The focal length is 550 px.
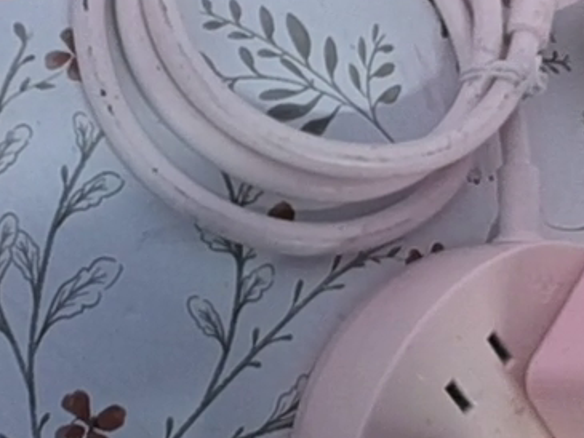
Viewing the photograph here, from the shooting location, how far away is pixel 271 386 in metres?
0.111

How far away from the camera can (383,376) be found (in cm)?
8.7

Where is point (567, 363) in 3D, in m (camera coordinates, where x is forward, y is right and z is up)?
(0.084, 0.048, -0.024)

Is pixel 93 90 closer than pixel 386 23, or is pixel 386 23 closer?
pixel 93 90

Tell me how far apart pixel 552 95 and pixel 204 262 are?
0.368 feet

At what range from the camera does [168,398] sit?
0.104 metres

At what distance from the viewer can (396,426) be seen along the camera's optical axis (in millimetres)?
87

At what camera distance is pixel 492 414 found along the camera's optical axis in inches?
3.67

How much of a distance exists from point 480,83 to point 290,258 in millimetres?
60

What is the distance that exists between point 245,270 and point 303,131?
3.1 cm

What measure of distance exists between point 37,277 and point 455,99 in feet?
0.350

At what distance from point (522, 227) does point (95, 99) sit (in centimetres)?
9.9

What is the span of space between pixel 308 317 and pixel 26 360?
0.194 ft

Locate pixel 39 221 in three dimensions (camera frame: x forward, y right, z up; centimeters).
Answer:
(9.9, -4.9, 0.0)

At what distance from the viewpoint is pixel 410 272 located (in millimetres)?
117

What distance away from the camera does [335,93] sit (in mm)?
123

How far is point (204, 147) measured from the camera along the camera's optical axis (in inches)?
4.21

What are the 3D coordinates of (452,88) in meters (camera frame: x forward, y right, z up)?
(0.134, 0.041, 0.034)

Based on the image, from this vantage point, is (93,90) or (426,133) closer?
(93,90)

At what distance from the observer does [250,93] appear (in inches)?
4.57
